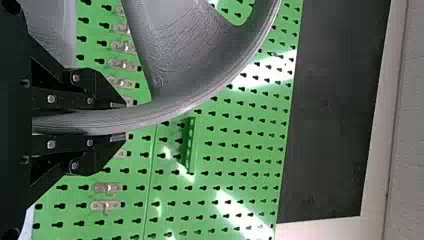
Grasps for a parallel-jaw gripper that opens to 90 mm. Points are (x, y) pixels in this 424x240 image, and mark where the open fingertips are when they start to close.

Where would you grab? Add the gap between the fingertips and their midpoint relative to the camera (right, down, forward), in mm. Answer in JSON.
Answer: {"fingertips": [[180, 142], [202, 145]], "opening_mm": 69, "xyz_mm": [-64, 67, 652]}

